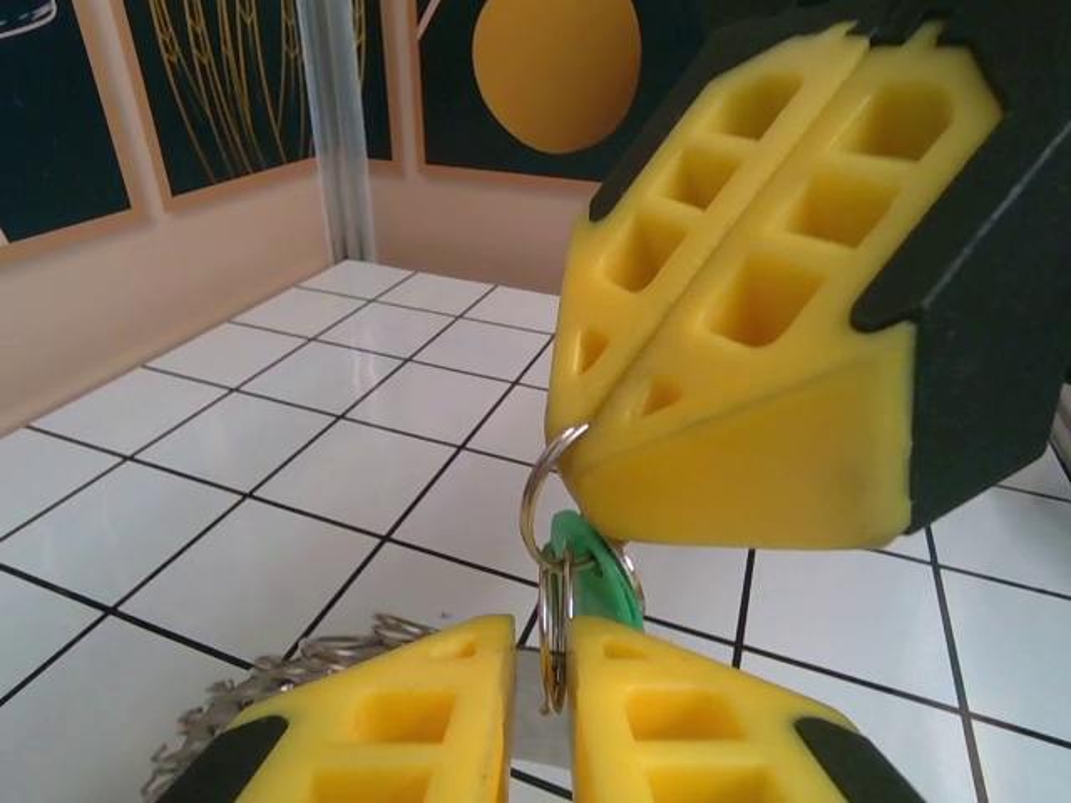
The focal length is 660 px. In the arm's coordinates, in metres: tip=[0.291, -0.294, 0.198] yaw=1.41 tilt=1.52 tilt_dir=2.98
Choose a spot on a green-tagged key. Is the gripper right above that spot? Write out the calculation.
Green-tagged key: pixel (603, 577)
Spot straight below the gripper: (542, 646)
Error right in the image ≈ 0.008 m
Error up in the image ≈ 0.004 m
Image right, in the arm's axes = (cos(yaw), sin(yaw)) = (cos(1.41), sin(1.41)) = (0.160, 0.987)
Image up, in the arm's axes = (-sin(yaw), cos(yaw)) = (-0.987, 0.160)
Move = error right · image right + error up · image up = 0.008 · (0.160, 0.987) + 0.004 · (-0.987, 0.160) = (-0.003, 0.009) m
Target = tip + move = (0.291, -0.294) + (-0.003, 0.009) = (0.288, -0.285) m
Distance to move = √((-0.003)² + 0.009²) = 0.009 m
Lined up (within 0.02 m)? 0.009 < 0.02, so yes
